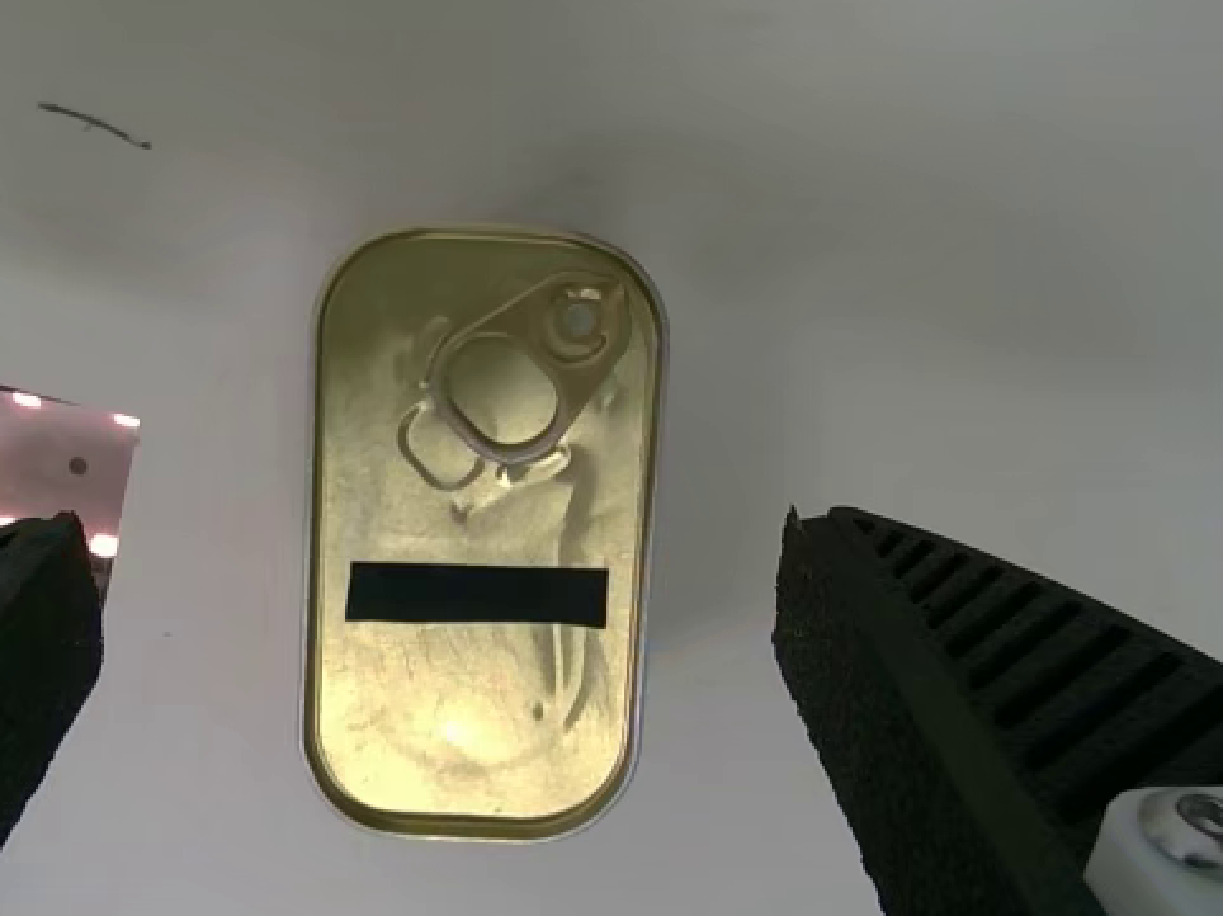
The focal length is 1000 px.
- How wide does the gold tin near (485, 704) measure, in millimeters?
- 54 mm
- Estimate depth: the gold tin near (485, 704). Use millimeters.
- 163 mm
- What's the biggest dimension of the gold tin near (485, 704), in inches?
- 3.9 in
